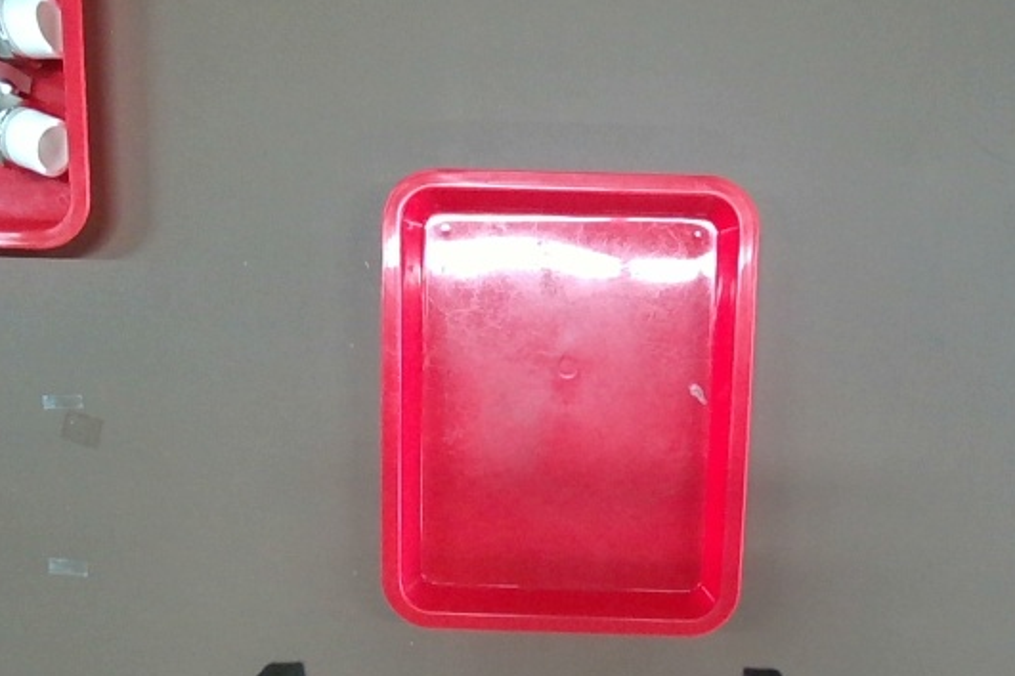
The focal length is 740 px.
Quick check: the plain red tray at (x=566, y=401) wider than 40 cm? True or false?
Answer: False.
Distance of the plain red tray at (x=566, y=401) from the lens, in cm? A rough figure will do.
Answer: 56 cm.
